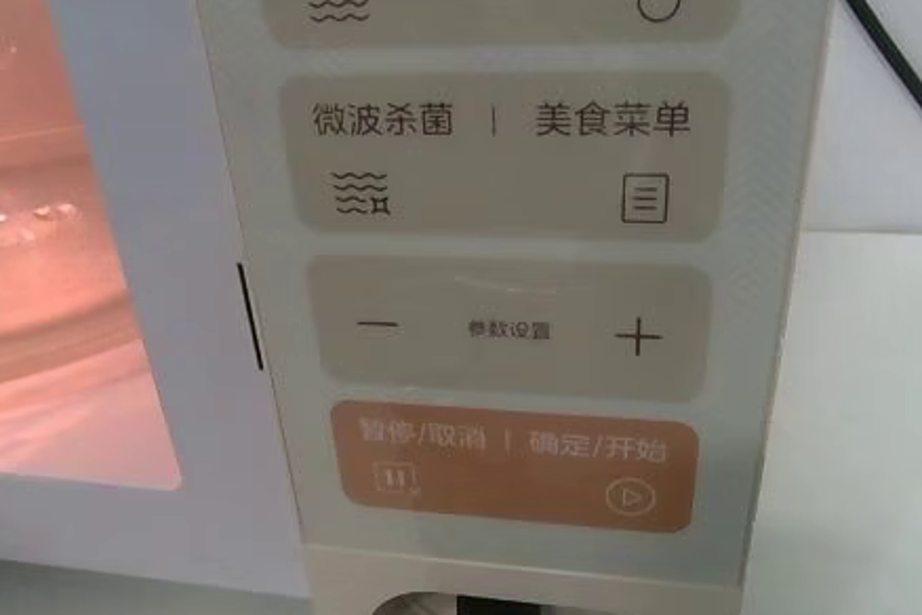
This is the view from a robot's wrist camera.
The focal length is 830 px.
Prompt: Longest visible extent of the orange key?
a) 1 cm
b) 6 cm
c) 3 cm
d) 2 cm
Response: b

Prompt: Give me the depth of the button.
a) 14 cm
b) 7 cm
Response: a

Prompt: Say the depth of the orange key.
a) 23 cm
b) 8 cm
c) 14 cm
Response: c

